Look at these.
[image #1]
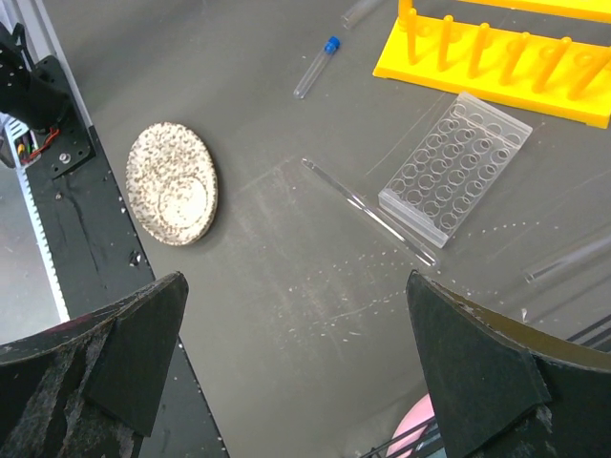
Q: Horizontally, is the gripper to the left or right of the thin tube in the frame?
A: left
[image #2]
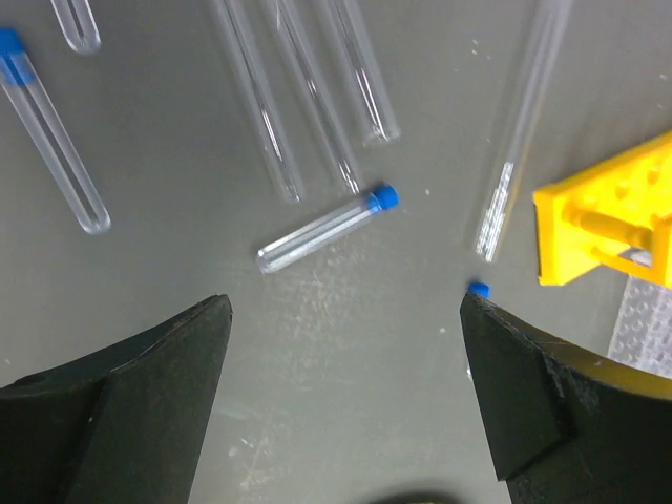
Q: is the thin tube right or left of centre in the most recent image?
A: right
